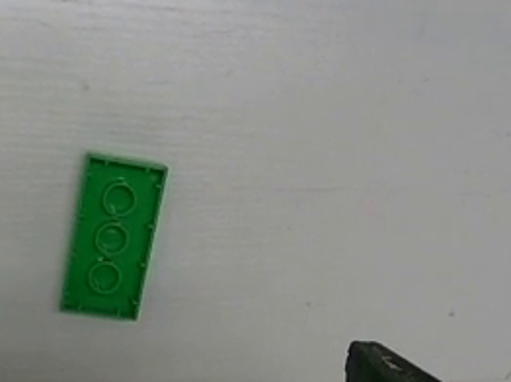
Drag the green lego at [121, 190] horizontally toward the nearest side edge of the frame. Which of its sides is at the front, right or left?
Left.
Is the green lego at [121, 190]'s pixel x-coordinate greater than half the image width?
No.
